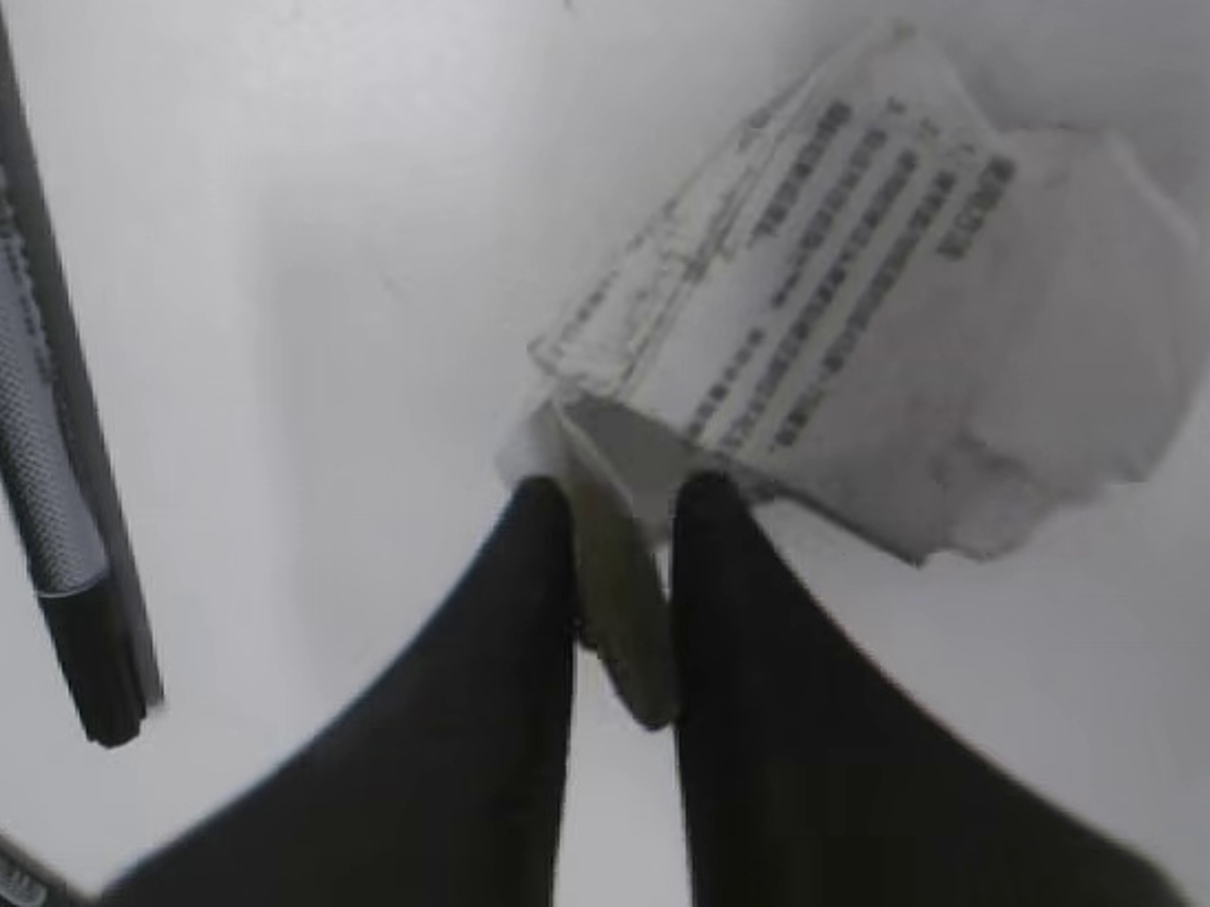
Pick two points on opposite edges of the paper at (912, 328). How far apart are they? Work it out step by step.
Real size ≈ 5.5 cm
Endpoints: (755, 486), (1104, 137)
Apparent size = √((1104 − 755)² + (486 − 137)²) = 494 px
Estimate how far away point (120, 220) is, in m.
0.126
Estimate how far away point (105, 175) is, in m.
0.123
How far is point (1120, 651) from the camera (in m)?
0.154
